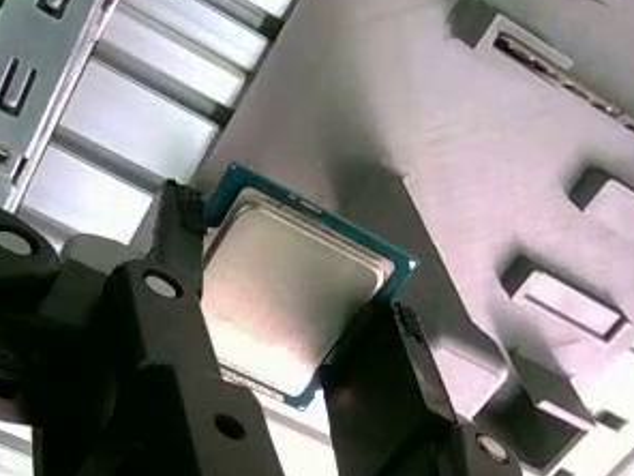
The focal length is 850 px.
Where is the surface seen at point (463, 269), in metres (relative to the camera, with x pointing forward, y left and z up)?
(0.390, -0.064, -0.015)

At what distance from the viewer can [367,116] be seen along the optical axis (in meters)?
0.356

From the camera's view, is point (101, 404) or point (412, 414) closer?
point (101, 404)

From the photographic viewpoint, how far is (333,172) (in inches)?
14.34

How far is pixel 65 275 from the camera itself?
113 mm

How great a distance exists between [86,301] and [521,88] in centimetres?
28.0

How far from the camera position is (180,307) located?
0.354ft

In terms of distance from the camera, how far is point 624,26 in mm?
352

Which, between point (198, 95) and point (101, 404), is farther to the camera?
point (198, 95)

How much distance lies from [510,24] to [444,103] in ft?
0.148

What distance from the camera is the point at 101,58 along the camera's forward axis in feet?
1.114

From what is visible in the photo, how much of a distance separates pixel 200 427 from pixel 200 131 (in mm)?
282

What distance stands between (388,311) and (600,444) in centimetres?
34.4

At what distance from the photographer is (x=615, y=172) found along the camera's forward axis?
1.240 feet

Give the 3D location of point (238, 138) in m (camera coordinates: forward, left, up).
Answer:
(0.354, 0.033, 0.040)

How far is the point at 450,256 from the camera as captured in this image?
1.268 feet

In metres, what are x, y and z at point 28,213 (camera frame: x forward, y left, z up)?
(0.362, 0.126, 0.011)

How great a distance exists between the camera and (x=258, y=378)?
15.3 cm

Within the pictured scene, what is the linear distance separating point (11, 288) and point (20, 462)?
0.356 meters

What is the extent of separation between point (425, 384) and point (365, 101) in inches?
9.27

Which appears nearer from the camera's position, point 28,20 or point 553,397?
point 28,20

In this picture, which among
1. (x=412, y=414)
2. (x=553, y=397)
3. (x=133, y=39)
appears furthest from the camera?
(x=553, y=397)

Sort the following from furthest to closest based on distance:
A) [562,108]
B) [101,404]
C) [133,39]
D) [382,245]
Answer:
[562,108] → [133,39] → [382,245] → [101,404]
